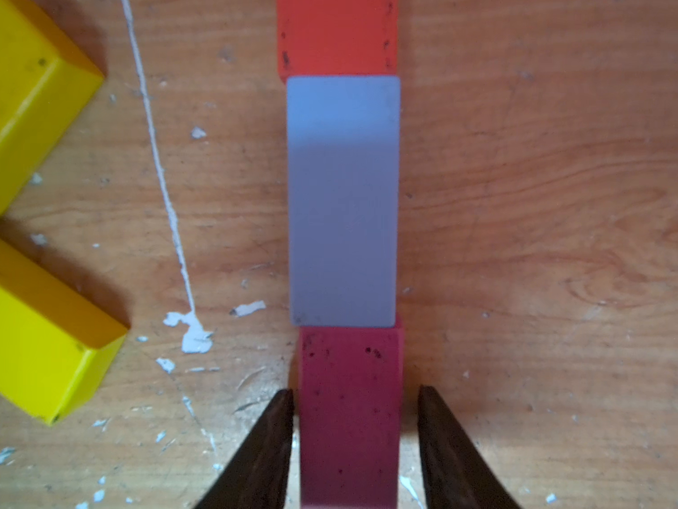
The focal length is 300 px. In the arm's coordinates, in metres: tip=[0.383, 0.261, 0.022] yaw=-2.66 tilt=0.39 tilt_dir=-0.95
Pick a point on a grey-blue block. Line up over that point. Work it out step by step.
Grey-blue block: pixel (343, 198)
Spot straight below the gripper: (359, 405)
Offset right in the image ≈ -0.003 m
Offset up in the image ≈ 0.060 m
Image right, in the arm's axes = (cos(yaw), sin(yaw)) = (cos(-2.66), sin(-2.66)) = (-0.886, -0.463)
Image up, in the arm's axes = (-sin(yaw), cos(yaw)) = (0.463, -0.886)
Move = offset right × image right + offset up × image up = -0.003 × (-0.886, -0.463) + 0.060 × (0.463, -0.886) = (0.030, -0.052) m
Target = tip + move = (0.383, 0.261) + (0.030, -0.052) = (0.413, 0.209) m
Distance to move = √(0.030² + (-0.052)²) = 0.060 m
Lined up before moving (within 0.02 m)? 0.060 ≥ 0.02, so no
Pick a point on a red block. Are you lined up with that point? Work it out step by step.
Red block: pixel (336, 21)
Spot straight below the gripper: (359, 405)
Offset right in the image ≈ -0.005 m
Offset up in the image ≈ 0.101 m
Image right, in the arm's axes = (cos(yaw), sin(yaw)) = (cos(-2.66), sin(-2.66)) = (-0.886, -0.463)
Image up, in the arm's axes = (-sin(yaw), cos(yaw)) = (0.463, -0.886)
Move = offset right × image right + offset up × image up = -0.005 × (-0.886, -0.463) + 0.101 × (0.463, -0.886) = (0.051, -0.087) m
Target = tip + move = (0.383, 0.261) + (0.051, -0.087) = (0.434, 0.174) m
Distance to move = √(0.051² + (-0.087)²) = 0.101 m
Lined up (within 0.02 m)? 0.101 ≥ 0.02, so no
